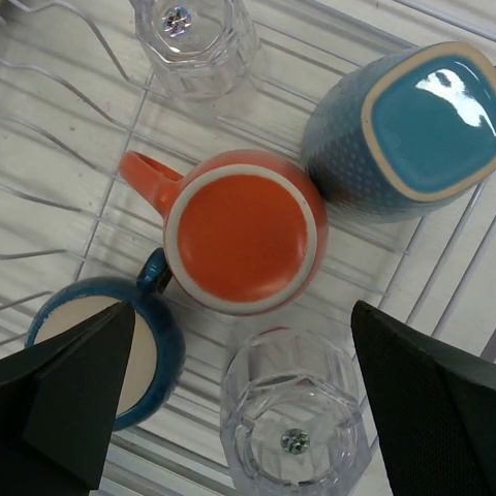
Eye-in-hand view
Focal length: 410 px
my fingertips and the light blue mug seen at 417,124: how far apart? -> Roughly 3.5 in.
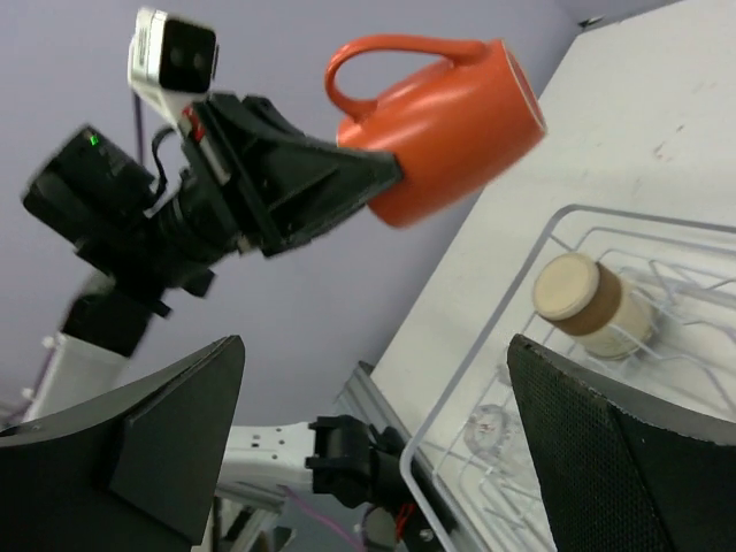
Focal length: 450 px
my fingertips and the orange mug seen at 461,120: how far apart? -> Roughly 5.8 in.
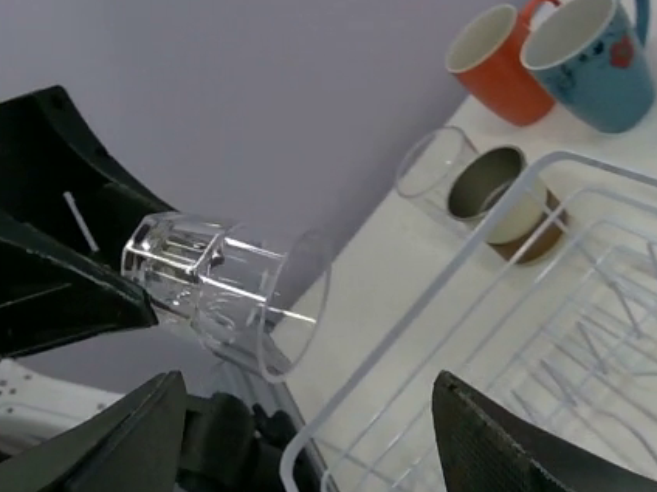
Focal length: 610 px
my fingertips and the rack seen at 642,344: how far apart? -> Roughly 13.9 in.
